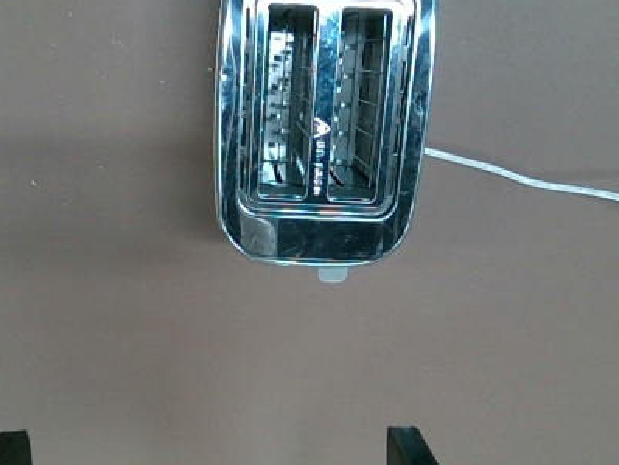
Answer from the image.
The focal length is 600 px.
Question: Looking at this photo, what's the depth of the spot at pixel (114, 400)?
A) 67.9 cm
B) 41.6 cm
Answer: A

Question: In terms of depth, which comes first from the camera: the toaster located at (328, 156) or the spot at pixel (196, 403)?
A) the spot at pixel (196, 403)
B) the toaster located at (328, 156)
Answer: B

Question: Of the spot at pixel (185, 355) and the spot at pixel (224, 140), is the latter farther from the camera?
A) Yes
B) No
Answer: B

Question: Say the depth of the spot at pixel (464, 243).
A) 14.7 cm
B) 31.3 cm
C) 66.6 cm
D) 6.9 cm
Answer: C

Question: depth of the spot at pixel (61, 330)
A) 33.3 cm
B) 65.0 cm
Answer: B

